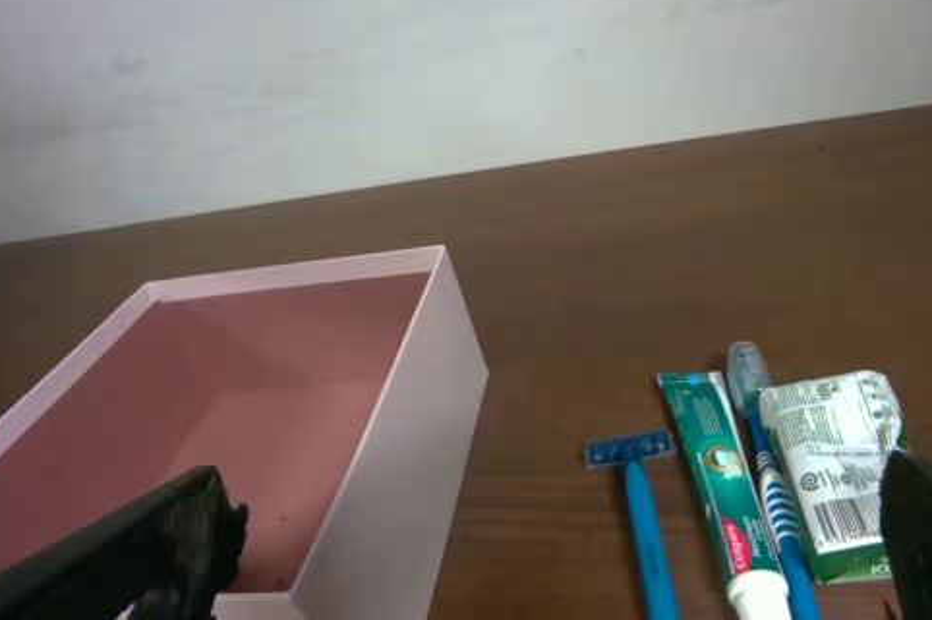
After the wrist spins the camera 180 degrees about its viewing axis, where does the toothpaste tube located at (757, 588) appear, left or right?
=> Left.
Would the left arm have the shorter reach to the toothpaste tube, if arms stood at the photo's left and right edges?
=> No.
